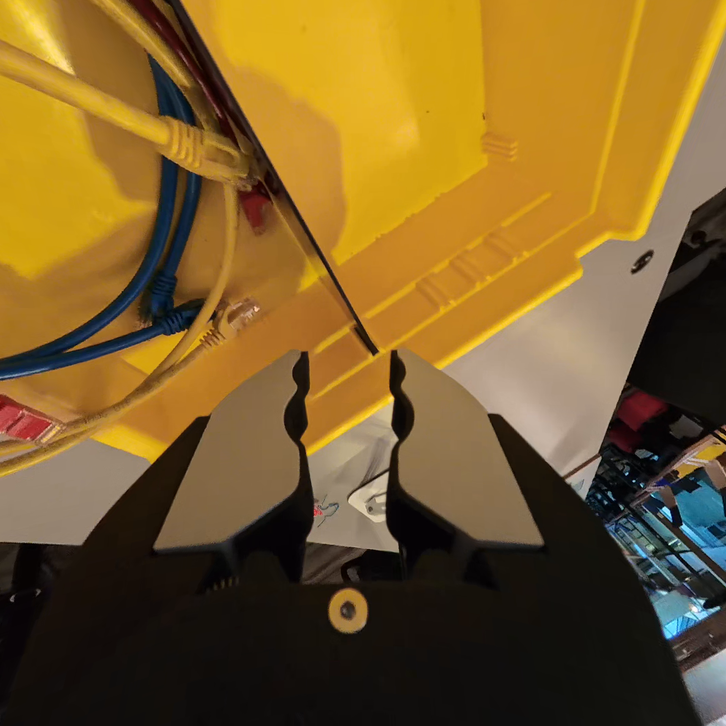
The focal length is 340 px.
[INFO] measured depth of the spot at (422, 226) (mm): 220
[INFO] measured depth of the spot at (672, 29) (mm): 122
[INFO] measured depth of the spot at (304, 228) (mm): 121
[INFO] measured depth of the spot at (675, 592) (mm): 4676
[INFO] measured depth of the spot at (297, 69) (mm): 151
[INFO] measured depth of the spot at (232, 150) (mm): 120
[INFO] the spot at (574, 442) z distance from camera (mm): 1049
